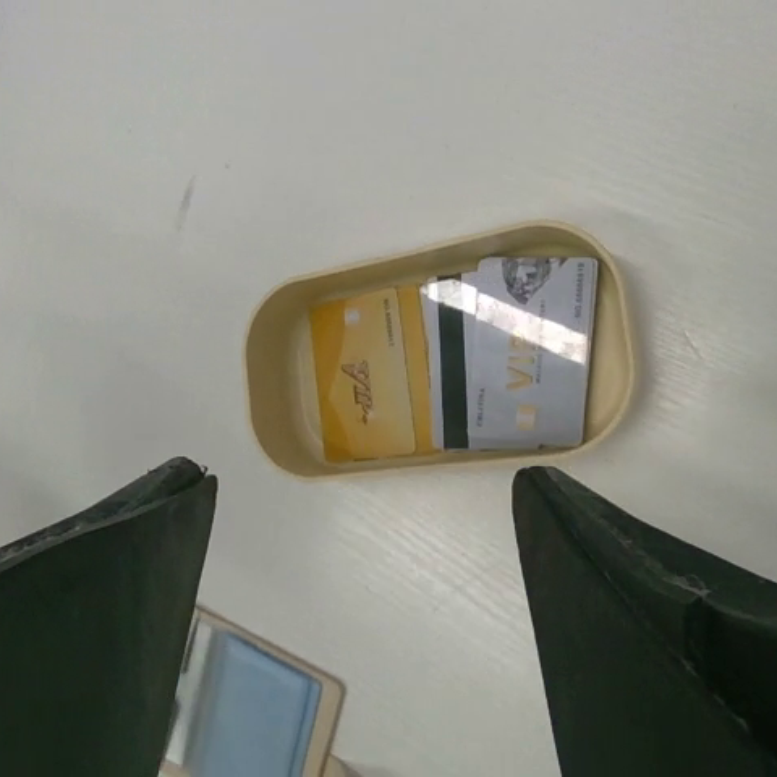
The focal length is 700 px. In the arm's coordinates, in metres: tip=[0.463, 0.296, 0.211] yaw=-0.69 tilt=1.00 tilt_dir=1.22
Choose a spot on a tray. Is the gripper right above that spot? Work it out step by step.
Tray: at (279, 371)
Where the gripper would land: (561, 442)
Error right in the picture ≈ -0.145 m
Error up in the picture ≈ 0.034 m
Picture right, in the arm's axes = (cos(yaw), sin(yaw)) = (cos(-0.69), sin(-0.69)) = (0.771, -0.637)
Picture up, in the arm's axes = (-sin(yaw), cos(yaw)) = (0.637, 0.771)
Move = error right · picture right + error up · picture up = -0.145 · (0.771, -0.637) + 0.034 · (0.637, 0.771) = (-0.090, 0.119) m
Target = tip + move = (0.463, 0.296) + (-0.090, 0.119) = (0.373, 0.415) m
Length of the move = √((-0.090)² + 0.119²) = 0.149 m
Lined up (within 0.02 m)? 0.149 ≥ 0.02, so no
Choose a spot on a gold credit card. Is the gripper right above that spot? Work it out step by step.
Gold credit card: at (360, 347)
Where the gripper would land: (561, 442)
Error right in the picture ≈ -0.103 m
Error up in the picture ≈ 0.047 m
Picture right, in the arm's axes = (cos(yaw), sin(yaw)) = (cos(-0.69), sin(-0.69)) = (0.771, -0.637)
Picture up, in the arm's axes = (-sin(yaw), cos(yaw)) = (0.637, 0.771)
Move = error right · picture right + error up · picture up = -0.103 · (0.771, -0.637) + 0.047 · (0.637, 0.771) = (-0.049, 0.102) m
Target = tip + move = (0.463, 0.296) + (-0.049, 0.102) = (0.414, 0.398) m
Length of the move = √((-0.049)² + 0.102²) = 0.113 m
Lined up (within 0.02 m)? 0.113 ≥ 0.02, so no
